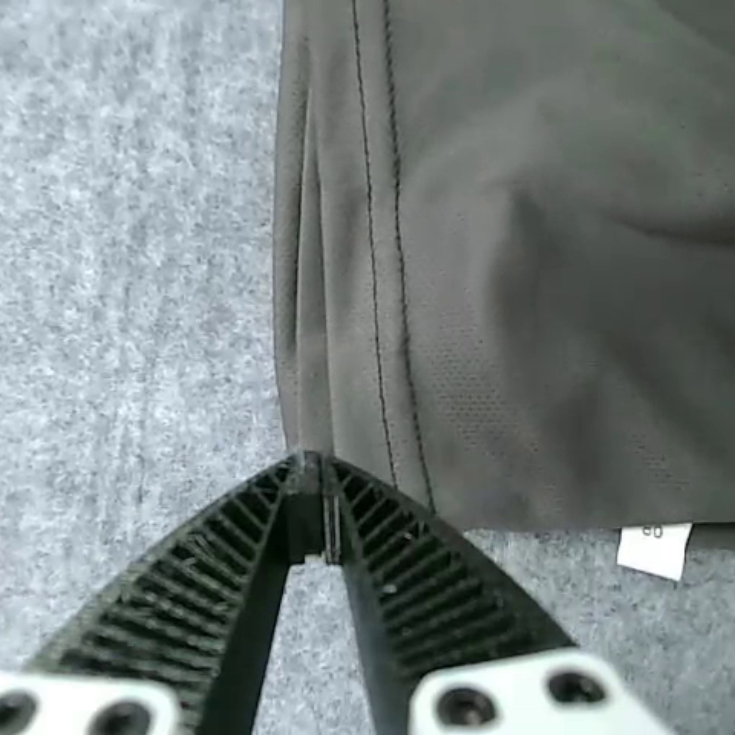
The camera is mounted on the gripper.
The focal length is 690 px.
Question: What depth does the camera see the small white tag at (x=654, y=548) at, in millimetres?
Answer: About 162 millimetres.

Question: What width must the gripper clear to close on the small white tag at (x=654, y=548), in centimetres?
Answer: About 1.5 centimetres.

